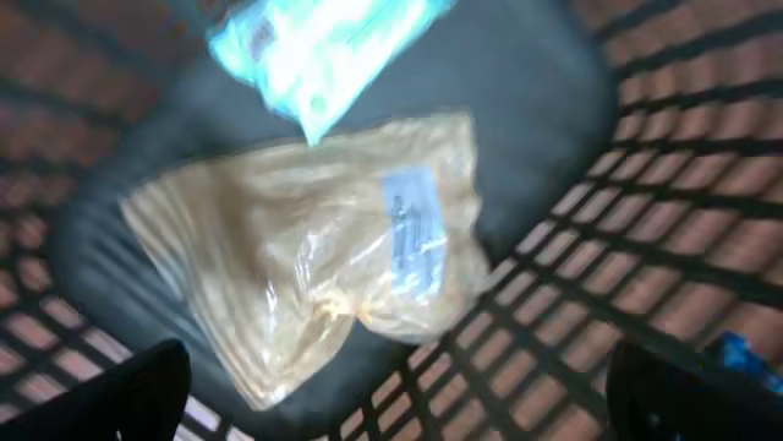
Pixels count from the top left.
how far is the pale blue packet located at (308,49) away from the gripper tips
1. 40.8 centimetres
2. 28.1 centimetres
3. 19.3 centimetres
3
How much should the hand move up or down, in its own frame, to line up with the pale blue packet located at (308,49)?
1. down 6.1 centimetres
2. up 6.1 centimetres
2
